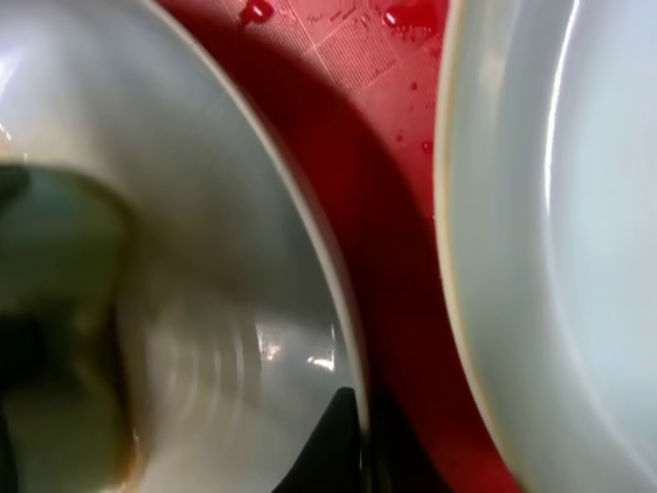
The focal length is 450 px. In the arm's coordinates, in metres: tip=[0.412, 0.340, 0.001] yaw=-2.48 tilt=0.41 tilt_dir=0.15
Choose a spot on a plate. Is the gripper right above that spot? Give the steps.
Plate: pixel (622, 104)
Where the gripper would land: (363, 407)
Offset right in the picture: about 0.042 m
Offset up in the picture: about 0.061 m
Picture right, in the arm's axes = (cos(yaw), sin(yaw)) = (cos(-2.48), sin(-2.48)) = (-0.789, -0.614)
Picture up, in the arm's axes = (-sin(yaw), cos(yaw)) = (0.614, -0.789)
Move = offset right * picture right + offset up * picture up = 0.042 * (-0.789, -0.614) + 0.061 * (0.614, -0.789) = (0.004, -0.074) m
Goal = tip + move = (0.412, 0.340) + (0.004, -0.074) = (0.416, 0.266) m
Distance to move = sqrt(0.004^2 + (-0.074)^2) = 0.074 m
Lined up (within 0.02 m)? 0.074 >= 0.02, so no
